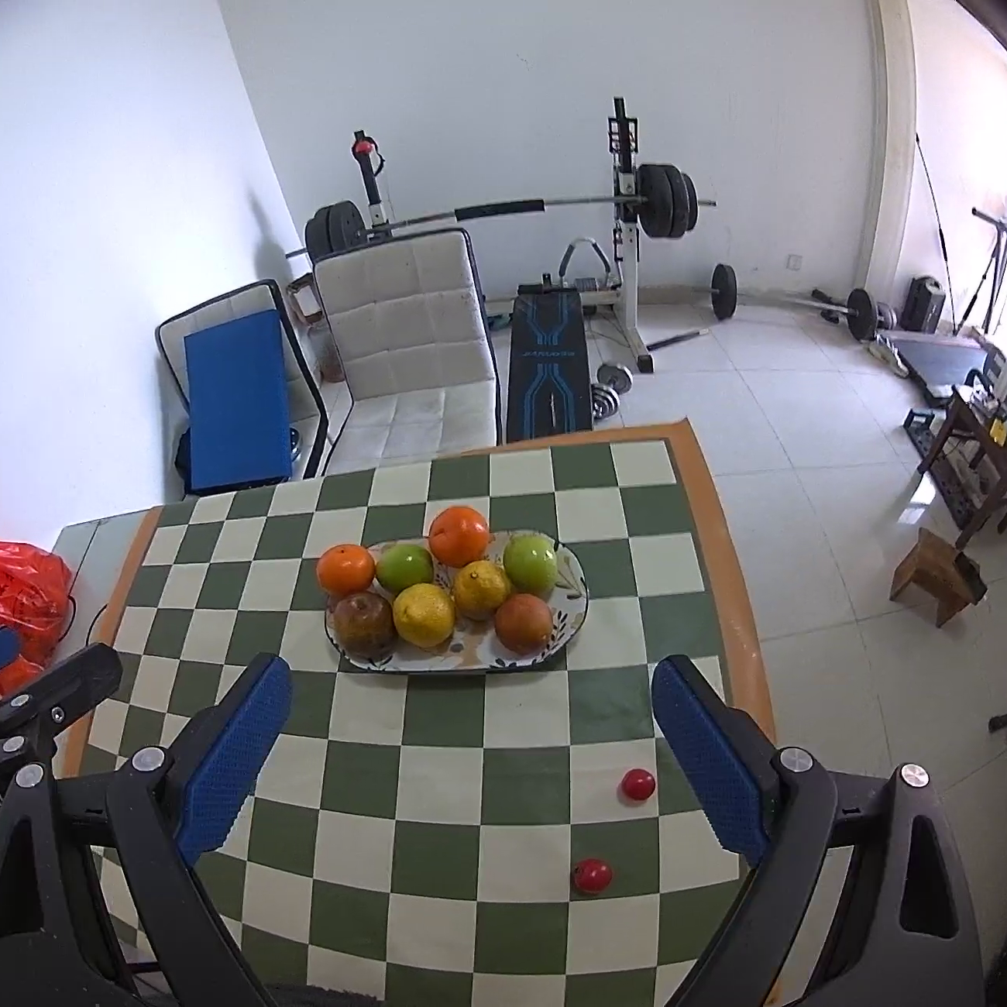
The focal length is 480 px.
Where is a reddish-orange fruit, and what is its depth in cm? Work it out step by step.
Position in the image: (458, 540)
Edges: (429, 549), (486, 523)
Apparent size = √((486 - 429)² + (549 - 523)²) = 63 px
Physical size ≈ 6.4 cm
Distance from the camera = focal length · physical size / apparent size = 480 · 6.4 / 63 = 48.8 cm
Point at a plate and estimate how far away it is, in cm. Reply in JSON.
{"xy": [471, 651], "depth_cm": 46.3}
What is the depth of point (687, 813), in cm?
33.6
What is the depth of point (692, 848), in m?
0.32
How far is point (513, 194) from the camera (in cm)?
173.5
